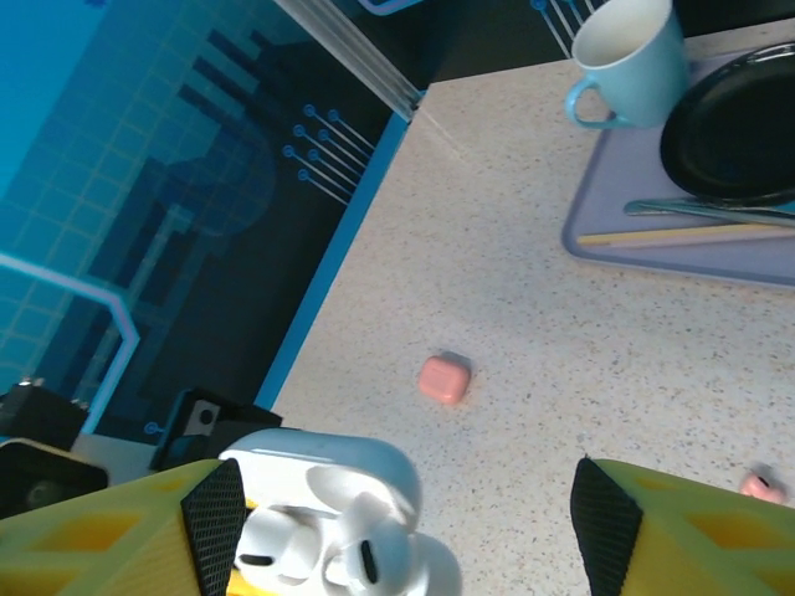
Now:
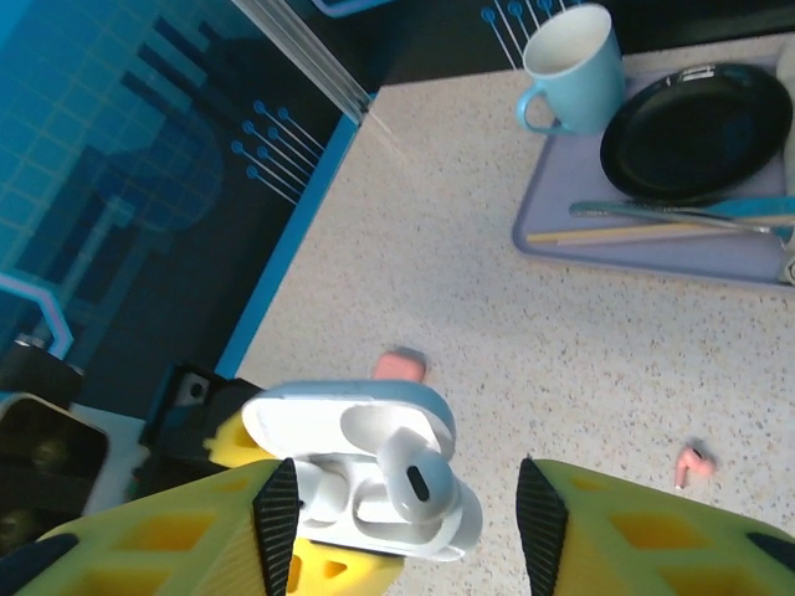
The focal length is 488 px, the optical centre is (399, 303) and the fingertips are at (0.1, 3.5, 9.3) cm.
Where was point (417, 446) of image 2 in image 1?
[378, 515]
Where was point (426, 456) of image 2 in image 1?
[385, 528]
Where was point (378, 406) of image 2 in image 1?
[338, 469]
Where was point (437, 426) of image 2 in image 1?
[397, 498]
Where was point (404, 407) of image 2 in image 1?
[362, 474]
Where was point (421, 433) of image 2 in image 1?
[385, 500]
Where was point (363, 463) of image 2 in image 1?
[333, 521]
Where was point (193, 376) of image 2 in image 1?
[203, 403]
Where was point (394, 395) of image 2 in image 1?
[355, 460]
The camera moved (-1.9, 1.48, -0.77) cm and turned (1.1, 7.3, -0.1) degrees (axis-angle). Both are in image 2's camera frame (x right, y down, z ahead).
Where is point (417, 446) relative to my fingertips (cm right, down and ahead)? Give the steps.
In image 1: (378, 515)
Lens distortion: small
Corrected for the turn = (378, 515) rotated by (-1.1, -7.3, 0.1) degrees = (314, 529)
Disparity in x = 314 - 417 = -103 px
Pixels from centre = 314 - 399 = -85 px
Depth = (focal length * move right - pixels from centre * move ahead) / disparity = (488 * (-1.9) - (-85) * (-0.77)) / (-103) = (-927.2 - 65.45) / (-103) = -992.65 / (-103) = 9.6 cm
Right of the camera = (x - centre x) * depth / focal length = (417 - 399) * 9.6 / 488 = 0.4 cm
Down from the camera = (y - centre y) * depth / focal length = (446 - 303) * 9.6 / 488 = 2.8 cm
From the fingertips = (right, down, depth) - fingertips = (0.4, 2.8, 9.6) - (0.1, 3.5, 9.3) = (0.3, -0.7, 0.3) cm
Would the fingertips close on that exact spot? maybe
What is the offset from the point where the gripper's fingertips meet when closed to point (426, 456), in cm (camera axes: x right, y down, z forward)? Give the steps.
In image 1: (385, 528)
Lens distortion: small
Corrected for the turn = (385, 528) rotated by (-1.1, -7.3, 0.1) degrees = (321, 542)
Disparity in x = 321 - 426 = -105 px
Pixels from centre = 321 - 399 = -78 px
Depth = (focal length * move right - pixels from centre * move ahead) / disparity = (488 * (-1.9) - (-78) * (-0.77)) / (-105) = (-927.2 - 60.06) / (-105) = -987.26 / (-105) = 9.4 cm
Right of the camera = (x - centre x) * depth / focal length = (426 - 399) * 9.4 / 488 = 0.5 cm
Down from the camera = (y - centre y) * depth / focal length = (456 - 303) * 9.4 / 488 = 2.9 cm
From the fingertips = (right, down, depth) - fingertips = (0.5, 2.9, 9.4) - (0.1, 3.5, 9.3) = (0.4, -0.6, 0.1) cm
Would the fingertips close on that exact spot? yes
